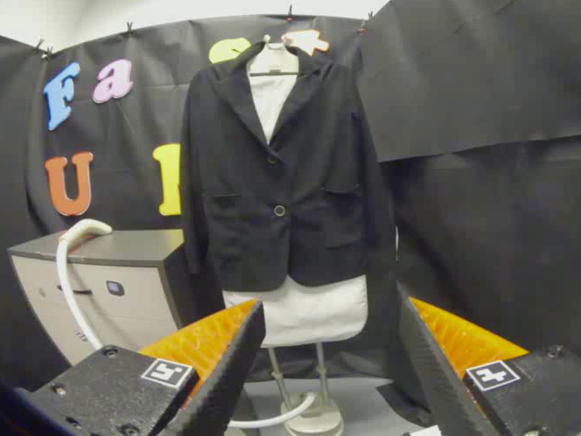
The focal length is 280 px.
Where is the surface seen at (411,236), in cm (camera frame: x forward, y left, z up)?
(90.0, -41.0, -7.8)

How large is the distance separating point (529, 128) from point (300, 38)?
1093 millimetres

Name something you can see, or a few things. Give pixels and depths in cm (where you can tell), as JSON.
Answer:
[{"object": "white shirt", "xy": [298, 312], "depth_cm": 65.3}, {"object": "black single-breasted cloth jacket", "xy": [289, 181], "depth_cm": 61.0}, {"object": "white curved hose", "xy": [63, 277]}, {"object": "white mannequin torso", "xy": [273, 58], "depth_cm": 61.9}, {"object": "light floor", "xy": [358, 408]}]

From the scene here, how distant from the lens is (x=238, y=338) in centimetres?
11.5

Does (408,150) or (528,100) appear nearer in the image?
(528,100)

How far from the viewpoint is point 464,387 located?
63 millimetres

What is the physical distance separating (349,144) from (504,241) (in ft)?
1.52

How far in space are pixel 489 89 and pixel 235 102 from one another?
59.7cm

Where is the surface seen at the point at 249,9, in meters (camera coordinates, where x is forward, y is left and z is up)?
(0.982, 0.266, 1.131)

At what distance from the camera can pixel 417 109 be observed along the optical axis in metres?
0.75

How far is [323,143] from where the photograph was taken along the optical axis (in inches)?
24.39

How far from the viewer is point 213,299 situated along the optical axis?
2.428ft

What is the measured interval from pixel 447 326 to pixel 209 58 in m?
1.29

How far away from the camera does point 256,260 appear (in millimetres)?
608

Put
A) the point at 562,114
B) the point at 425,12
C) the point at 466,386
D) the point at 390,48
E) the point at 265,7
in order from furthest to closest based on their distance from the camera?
the point at 265,7
the point at 390,48
the point at 425,12
the point at 562,114
the point at 466,386

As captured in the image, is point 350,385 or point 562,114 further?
point 350,385

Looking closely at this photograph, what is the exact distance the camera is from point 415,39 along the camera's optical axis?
0.67 m

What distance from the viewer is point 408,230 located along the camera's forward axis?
921 mm
